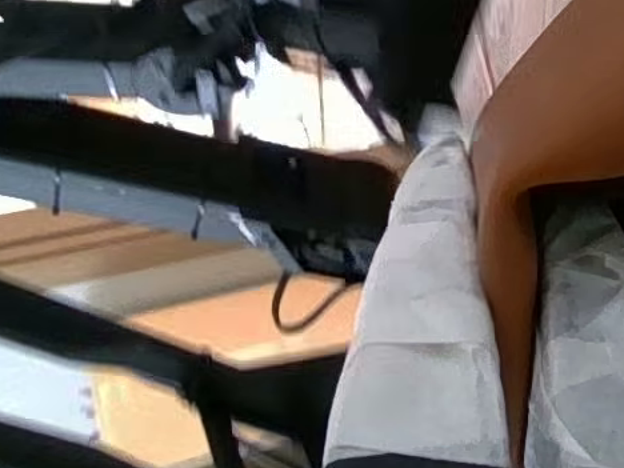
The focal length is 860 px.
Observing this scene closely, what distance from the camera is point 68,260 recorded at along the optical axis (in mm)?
1412

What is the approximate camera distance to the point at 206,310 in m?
1.463

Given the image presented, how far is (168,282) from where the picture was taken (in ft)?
4.800

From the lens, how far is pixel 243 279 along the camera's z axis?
4.905 feet

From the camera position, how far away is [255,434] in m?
0.322

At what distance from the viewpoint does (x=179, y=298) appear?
1477 mm
